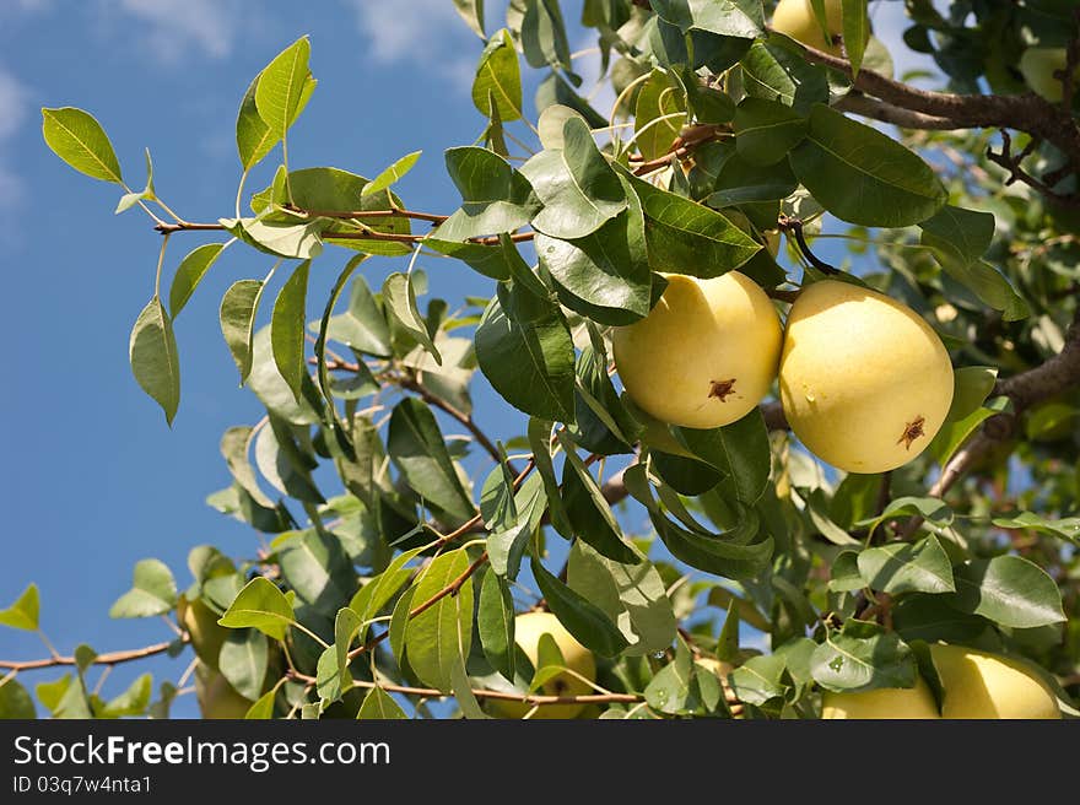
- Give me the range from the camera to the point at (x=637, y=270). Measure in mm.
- approx. 597 mm
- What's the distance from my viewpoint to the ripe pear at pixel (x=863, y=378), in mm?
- approx. 648 mm
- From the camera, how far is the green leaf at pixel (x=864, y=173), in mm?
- approx. 660 mm
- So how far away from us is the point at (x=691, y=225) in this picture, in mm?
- approx. 619 mm
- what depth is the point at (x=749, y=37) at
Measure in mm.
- approx. 656 mm
